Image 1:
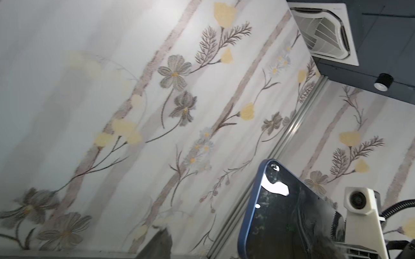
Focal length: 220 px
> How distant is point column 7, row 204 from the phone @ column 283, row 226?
614 mm.
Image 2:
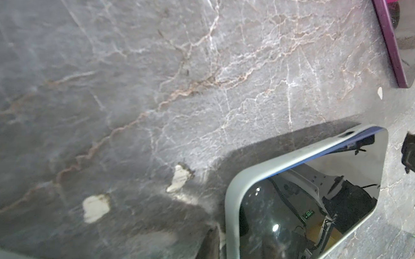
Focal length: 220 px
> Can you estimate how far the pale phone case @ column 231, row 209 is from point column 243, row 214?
6 mm.
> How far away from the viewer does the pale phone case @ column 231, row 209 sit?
97 mm.
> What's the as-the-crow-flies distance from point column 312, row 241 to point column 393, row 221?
181 mm.
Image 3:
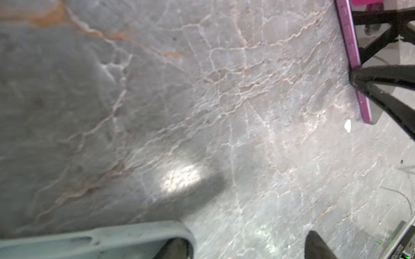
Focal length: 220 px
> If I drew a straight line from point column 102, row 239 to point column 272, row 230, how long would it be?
101 mm.
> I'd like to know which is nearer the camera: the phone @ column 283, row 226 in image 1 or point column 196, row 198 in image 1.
The phone @ column 283, row 226 in image 1.
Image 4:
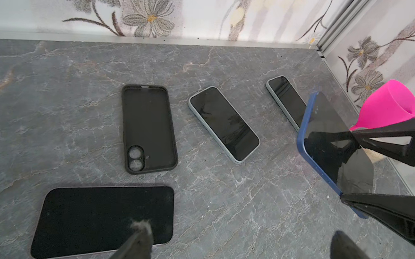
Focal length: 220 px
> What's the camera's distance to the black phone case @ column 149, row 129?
369 mm.
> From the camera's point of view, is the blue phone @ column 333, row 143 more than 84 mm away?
Yes.
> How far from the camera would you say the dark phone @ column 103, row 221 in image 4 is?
294 mm.
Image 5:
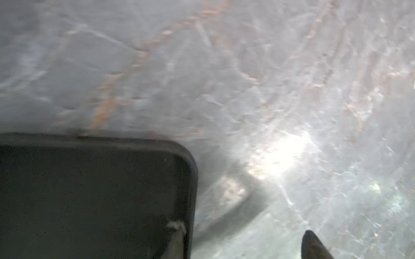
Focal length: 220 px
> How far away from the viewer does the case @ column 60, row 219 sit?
93 mm.
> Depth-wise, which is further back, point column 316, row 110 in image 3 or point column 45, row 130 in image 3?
Point column 316, row 110 in image 3.
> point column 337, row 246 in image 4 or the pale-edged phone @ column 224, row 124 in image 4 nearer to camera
Point column 337, row 246 in image 4.
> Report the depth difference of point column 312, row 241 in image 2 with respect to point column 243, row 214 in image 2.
28 mm.
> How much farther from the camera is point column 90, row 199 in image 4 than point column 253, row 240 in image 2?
197 mm.
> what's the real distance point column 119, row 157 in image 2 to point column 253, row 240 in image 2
69 mm.
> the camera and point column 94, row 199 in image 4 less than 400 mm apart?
Yes.
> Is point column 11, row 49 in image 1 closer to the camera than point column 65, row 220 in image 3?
No.
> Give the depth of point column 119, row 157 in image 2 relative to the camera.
84 mm.
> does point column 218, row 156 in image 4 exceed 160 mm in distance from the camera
Yes.
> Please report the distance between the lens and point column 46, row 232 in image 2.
78 mm.
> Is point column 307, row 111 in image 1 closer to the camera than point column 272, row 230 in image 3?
No.
